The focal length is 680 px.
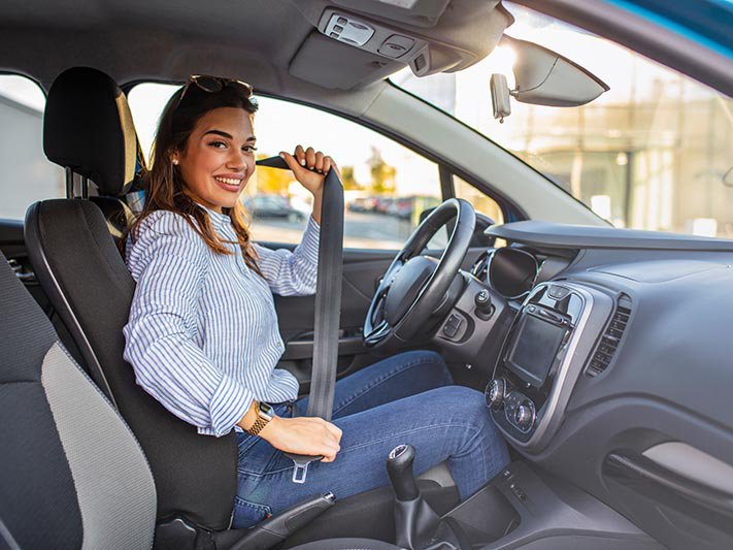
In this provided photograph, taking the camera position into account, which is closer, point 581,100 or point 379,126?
point 581,100

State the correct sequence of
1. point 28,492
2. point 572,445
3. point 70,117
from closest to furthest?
point 28,492
point 572,445
point 70,117

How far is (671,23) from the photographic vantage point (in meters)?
0.74

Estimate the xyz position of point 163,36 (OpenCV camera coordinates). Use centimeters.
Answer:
(-65, -76, 219)

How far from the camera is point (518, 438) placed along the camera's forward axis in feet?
4.80

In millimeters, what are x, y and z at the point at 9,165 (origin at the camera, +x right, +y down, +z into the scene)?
(-2562, -785, 4956)

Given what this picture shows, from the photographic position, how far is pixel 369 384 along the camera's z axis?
192cm

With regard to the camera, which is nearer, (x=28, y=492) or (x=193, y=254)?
(x=28, y=492)

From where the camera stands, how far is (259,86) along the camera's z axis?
2.34 metres

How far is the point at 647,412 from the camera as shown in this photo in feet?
3.77

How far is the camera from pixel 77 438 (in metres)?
1.13

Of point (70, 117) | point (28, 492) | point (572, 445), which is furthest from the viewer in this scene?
point (70, 117)

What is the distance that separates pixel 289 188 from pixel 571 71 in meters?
1.59

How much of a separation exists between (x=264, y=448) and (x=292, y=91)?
1339 millimetres

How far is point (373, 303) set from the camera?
210 centimetres

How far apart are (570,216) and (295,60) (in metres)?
1.02

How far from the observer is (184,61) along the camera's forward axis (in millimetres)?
2279

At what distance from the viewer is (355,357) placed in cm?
251

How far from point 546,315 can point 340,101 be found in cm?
117

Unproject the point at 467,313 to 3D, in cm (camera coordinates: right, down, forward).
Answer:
(27, 10, 183)

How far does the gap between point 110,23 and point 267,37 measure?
1.58 feet

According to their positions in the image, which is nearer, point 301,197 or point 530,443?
point 530,443

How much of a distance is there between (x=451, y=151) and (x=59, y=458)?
65.2 inches
